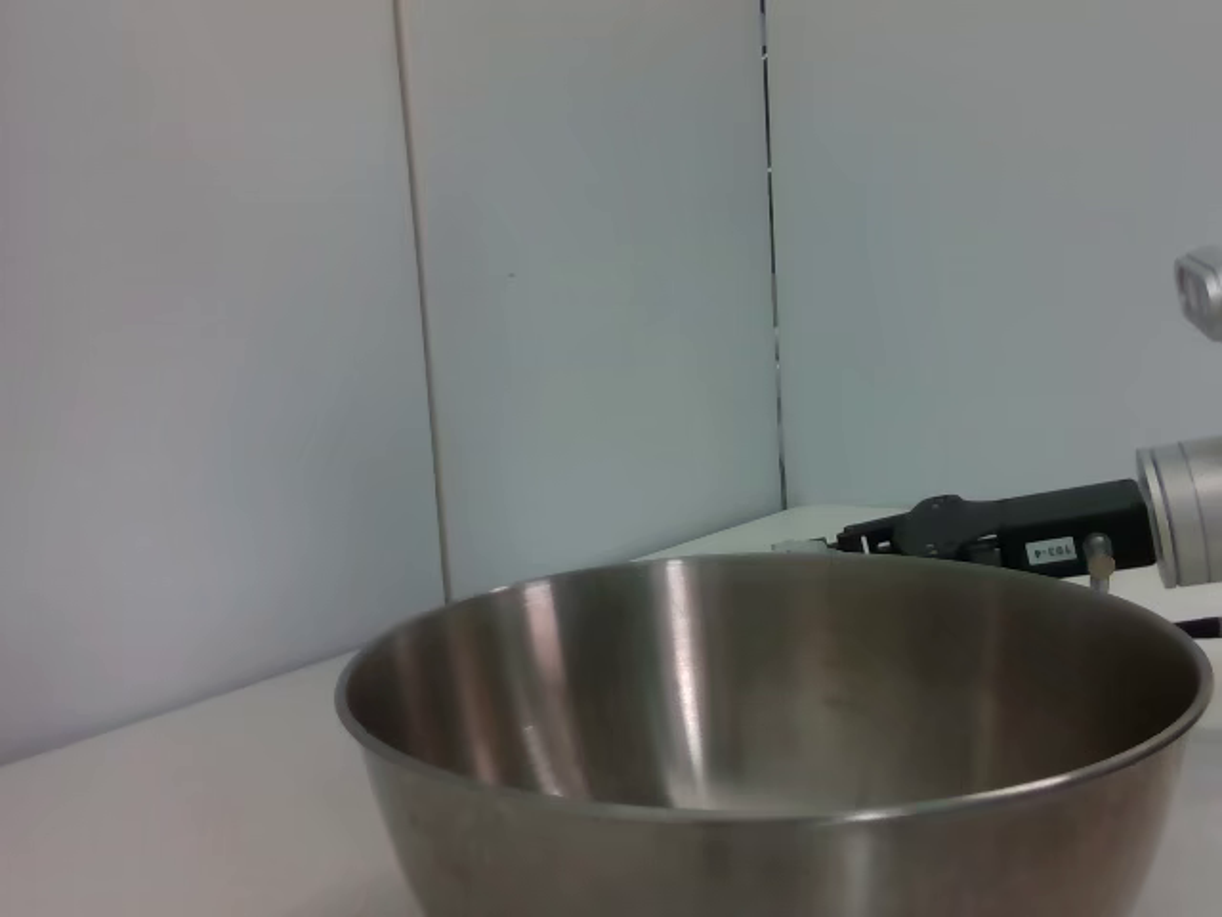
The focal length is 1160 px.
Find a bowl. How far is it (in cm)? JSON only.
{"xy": [764, 747], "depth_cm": 40.4}
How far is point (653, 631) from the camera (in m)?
0.413
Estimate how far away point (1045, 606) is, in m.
0.360
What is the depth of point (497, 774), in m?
0.371
